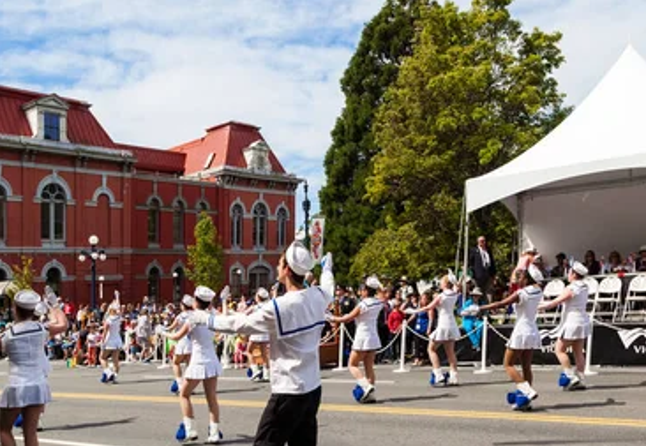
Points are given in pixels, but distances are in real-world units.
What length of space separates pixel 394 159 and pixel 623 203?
354 inches

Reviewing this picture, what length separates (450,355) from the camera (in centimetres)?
1391

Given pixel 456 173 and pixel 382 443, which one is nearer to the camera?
pixel 382 443

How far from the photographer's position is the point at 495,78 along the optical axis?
28.7 meters

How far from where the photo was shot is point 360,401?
1217 centimetres

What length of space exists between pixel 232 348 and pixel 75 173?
31277 mm

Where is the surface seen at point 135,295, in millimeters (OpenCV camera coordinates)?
(-13246, 5099, 53872)

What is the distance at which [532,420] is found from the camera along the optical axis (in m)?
9.87

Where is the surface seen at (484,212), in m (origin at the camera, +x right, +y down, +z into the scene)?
(6.16, -0.41, 30.15)

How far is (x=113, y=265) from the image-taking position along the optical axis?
51.3m

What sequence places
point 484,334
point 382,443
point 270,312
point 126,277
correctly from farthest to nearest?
point 126,277 > point 484,334 > point 382,443 > point 270,312

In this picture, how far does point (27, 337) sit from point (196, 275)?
1872 inches

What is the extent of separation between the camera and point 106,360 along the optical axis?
18.9 metres

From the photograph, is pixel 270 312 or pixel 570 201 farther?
pixel 570 201

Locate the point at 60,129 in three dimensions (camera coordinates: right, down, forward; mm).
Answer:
(-16948, -6048, 48972)

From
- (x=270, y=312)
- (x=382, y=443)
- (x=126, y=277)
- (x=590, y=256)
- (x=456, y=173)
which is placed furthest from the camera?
(x=126, y=277)

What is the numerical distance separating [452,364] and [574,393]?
2.42m

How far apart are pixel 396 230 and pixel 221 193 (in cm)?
3316

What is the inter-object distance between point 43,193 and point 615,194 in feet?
121

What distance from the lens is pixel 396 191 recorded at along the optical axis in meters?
29.5

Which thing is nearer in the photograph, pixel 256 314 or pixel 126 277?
pixel 256 314

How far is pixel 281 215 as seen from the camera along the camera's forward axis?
218 ft

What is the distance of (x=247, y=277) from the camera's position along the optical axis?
63.4m
